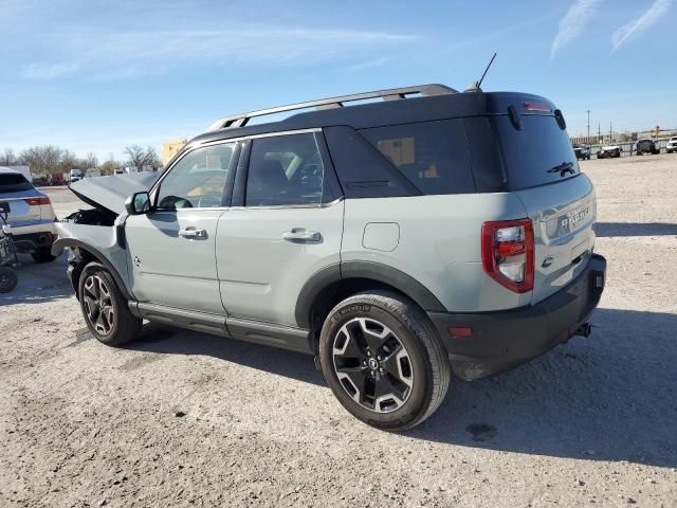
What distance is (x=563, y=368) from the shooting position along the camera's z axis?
3.80m

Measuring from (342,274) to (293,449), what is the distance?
1.06 metres

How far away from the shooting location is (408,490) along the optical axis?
257cm

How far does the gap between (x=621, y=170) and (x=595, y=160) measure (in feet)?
81.2

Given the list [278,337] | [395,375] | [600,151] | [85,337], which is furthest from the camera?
[600,151]

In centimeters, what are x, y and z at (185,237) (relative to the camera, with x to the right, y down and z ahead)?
(-117, -13, 393)

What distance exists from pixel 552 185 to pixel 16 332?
5551 millimetres

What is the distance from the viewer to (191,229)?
390 cm

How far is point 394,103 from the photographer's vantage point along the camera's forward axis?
3025 millimetres

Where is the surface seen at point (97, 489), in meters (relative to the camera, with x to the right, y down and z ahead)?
(-1.28, 1.25, 2.72)

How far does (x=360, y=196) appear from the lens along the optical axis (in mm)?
3072

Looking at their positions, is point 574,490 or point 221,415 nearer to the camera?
point 574,490

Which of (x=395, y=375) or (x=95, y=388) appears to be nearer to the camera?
(x=395, y=375)

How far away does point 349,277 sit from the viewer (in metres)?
3.11

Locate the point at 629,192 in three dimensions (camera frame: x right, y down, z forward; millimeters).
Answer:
(9286, -1972, 16312)

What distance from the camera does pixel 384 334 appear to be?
9.85ft

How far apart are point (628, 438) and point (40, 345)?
5105 mm

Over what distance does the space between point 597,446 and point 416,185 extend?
1.77m

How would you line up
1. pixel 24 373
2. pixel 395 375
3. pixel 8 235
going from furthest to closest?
1. pixel 8 235
2. pixel 24 373
3. pixel 395 375

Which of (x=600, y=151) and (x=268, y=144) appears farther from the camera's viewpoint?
(x=600, y=151)

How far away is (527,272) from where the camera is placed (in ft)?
8.80

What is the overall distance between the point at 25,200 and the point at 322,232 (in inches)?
299

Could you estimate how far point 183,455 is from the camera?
2994 millimetres
